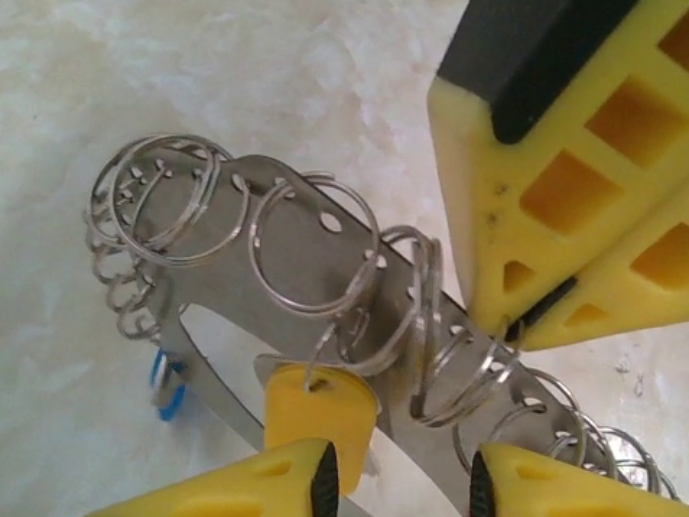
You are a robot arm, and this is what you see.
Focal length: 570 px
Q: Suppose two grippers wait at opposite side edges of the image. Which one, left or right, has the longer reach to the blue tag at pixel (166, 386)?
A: right
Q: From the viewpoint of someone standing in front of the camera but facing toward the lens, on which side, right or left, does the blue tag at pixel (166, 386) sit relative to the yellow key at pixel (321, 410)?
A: right
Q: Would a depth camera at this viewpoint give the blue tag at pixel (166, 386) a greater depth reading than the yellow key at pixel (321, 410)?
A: yes
